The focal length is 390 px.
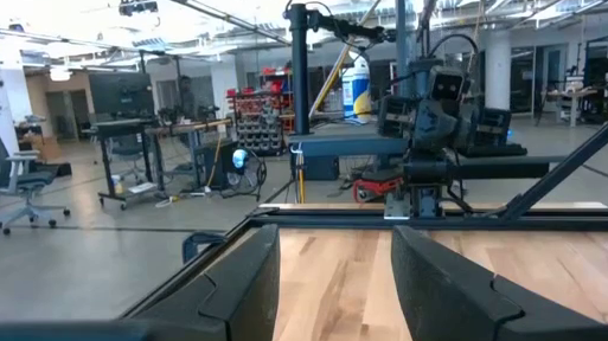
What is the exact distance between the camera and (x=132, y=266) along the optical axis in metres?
2.24

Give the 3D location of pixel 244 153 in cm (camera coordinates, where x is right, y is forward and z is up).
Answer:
(-53.8, 349.0, 15.6)

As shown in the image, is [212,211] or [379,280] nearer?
[379,280]

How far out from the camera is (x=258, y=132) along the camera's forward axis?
3759mm

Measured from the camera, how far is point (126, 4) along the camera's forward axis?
4271 millimetres

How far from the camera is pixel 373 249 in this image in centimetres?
49.3

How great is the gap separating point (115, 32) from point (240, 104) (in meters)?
1.91

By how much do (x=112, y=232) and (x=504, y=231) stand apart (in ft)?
9.13

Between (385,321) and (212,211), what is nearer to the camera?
(385,321)

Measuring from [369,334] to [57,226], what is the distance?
3.31m

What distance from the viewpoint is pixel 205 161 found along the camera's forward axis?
355.8 cm

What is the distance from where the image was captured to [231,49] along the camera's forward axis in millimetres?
4502

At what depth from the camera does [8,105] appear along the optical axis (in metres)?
3.81

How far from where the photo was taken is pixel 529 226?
2.111ft

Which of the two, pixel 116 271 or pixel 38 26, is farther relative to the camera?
pixel 38 26

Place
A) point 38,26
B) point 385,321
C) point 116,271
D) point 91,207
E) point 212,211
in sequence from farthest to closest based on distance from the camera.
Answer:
point 38,26, point 91,207, point 212,211, point 116,271, point 385,321

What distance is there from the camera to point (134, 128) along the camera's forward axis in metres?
3.45

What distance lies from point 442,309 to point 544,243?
628 millimetres

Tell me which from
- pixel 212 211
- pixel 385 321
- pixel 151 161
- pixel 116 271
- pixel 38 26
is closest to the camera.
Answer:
pixel 385 321

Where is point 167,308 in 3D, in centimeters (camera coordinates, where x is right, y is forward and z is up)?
(-2.2, 6.1, -2.2)

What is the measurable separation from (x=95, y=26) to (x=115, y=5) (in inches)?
13.60

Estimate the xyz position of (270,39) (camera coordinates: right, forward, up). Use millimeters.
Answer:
(-392, 4534, 1542)
